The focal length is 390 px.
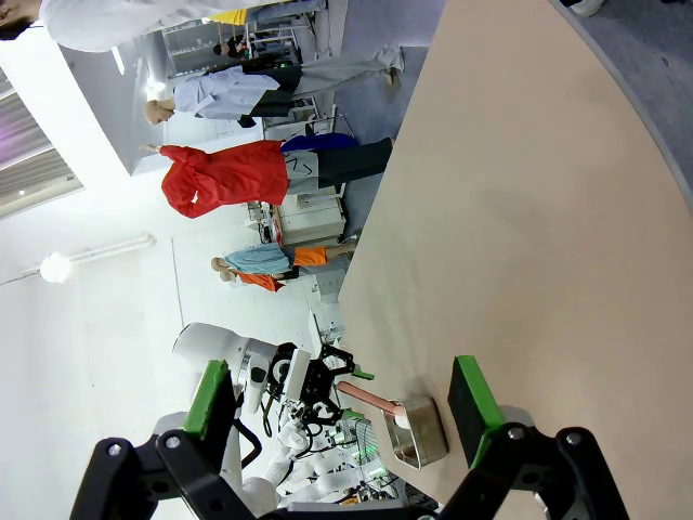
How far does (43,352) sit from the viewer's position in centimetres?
387.2

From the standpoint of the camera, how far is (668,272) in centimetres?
17.8

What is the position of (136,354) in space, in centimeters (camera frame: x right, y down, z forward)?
(-258.4, 108.1, 426.0)

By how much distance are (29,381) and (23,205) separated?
2.218m

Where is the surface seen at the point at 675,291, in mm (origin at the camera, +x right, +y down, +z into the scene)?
(193, 15, 175)

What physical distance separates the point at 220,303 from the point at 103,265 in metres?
1.699

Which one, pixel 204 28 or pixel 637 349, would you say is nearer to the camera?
pixel 637 349

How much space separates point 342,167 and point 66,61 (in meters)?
2.292

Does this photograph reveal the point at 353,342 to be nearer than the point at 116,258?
Yes

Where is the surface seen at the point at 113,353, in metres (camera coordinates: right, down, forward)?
(-2.894, 1.075, 4.170)

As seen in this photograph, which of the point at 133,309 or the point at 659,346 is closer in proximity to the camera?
the point at 659,346

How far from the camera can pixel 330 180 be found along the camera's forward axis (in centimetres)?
246.3

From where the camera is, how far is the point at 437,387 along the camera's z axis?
58.6 centimetres

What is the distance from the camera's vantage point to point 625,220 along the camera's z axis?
0.207 m

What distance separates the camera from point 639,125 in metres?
0.176

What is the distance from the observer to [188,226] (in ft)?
15.512

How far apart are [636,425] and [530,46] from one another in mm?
291

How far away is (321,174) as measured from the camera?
2.381m

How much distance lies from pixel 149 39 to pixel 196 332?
4899 millimetres

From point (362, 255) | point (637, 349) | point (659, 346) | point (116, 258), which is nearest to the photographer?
point (659, 346)

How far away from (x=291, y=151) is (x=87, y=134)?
2042 mm

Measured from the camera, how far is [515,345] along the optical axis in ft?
1.188

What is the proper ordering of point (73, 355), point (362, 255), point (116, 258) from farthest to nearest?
point (116, 258), point (73, 355), point (362, 255)
